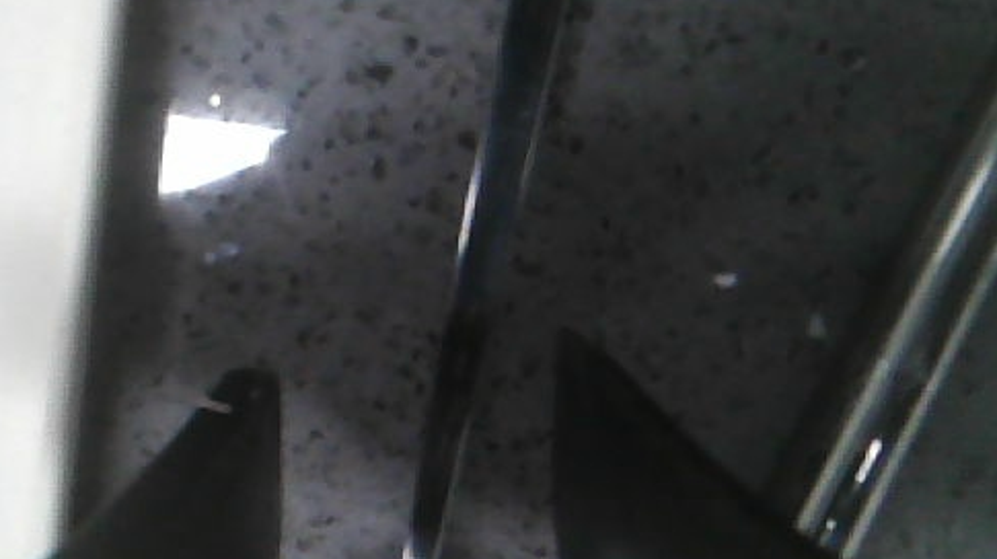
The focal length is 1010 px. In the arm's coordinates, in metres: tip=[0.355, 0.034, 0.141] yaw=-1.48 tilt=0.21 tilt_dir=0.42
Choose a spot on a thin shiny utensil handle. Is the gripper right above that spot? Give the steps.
Thin shiny utensil handle: pixel (850, 444)
Where the gripper would land: (438, 363)
Offset right in the image ≈ 0.056 m
Offset up in the image ≈ -0.011 m
Image right, in the arm's axes = (cos(yaw), sin(yaw)) = (cos(-1.48), sin(-1.48)) = (0.091, -0.996)
Image up, in the arm's axes = (-sin(yaw), cos(yaw)) = (0.996, 0.091)
Move = offset right · image right + offset up · image up = 0.056 · (0.091, -0.996) + (-0.011) · (0.996, 0.091) = (-0.006, -0.057) m
New position = tip + move = (0.355, 0.034) + (-0.006, -0.057) = (0.349, -0.023) m
Distance to move = √((-0.006)² + (-0.057)²) = 0.057 m
Lined up (within 0.02 m)? 0.057 ≥ 0.02, so no
